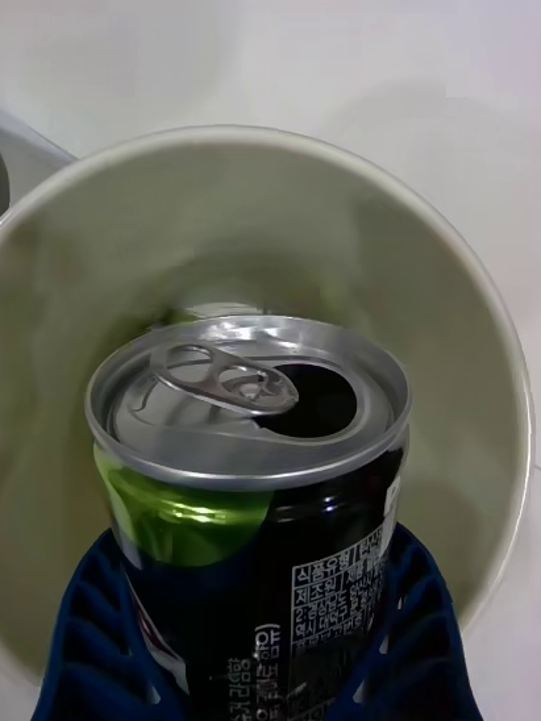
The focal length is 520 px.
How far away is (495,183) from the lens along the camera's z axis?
1.393 ft

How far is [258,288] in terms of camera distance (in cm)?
33.8

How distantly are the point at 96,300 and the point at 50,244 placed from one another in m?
0.069

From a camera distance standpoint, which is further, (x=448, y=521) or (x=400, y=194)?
(x=448, y=521)

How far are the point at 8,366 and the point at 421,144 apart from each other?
0.363m

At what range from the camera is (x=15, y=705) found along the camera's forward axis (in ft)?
1.214

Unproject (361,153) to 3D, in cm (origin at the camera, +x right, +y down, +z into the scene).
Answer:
(7.3, -16.8, 41.8)

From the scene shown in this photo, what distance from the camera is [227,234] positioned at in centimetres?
25.8

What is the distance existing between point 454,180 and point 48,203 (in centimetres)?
34.9

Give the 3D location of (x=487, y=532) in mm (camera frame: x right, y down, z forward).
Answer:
(76, 60, 183)

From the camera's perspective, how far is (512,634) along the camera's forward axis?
0.410m

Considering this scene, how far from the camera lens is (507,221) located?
423mm

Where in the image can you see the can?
(250, 455)

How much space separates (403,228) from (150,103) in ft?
0.990

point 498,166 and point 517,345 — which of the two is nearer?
point 517,345

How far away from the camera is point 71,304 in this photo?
0.788ft

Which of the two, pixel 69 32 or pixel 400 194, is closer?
pixel 400 194

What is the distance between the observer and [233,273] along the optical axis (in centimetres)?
31.8
